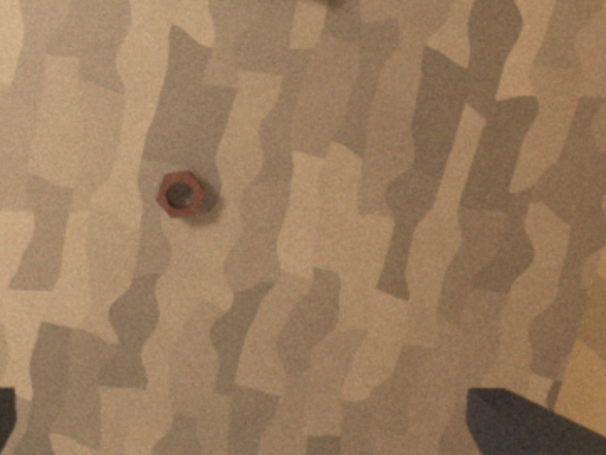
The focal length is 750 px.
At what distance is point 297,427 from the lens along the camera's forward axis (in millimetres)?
492

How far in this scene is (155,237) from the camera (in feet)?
1.50

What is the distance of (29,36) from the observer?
42.6 centimetres

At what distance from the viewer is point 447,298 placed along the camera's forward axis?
48.3 centimetres

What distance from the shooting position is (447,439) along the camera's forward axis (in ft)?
1.65

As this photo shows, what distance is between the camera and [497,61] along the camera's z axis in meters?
0.46

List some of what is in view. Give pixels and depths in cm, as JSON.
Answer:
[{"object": "nut", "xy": [170, 205], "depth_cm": 44.2}]

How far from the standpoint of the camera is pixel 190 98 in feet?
1.45

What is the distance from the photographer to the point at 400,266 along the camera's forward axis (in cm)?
47.5
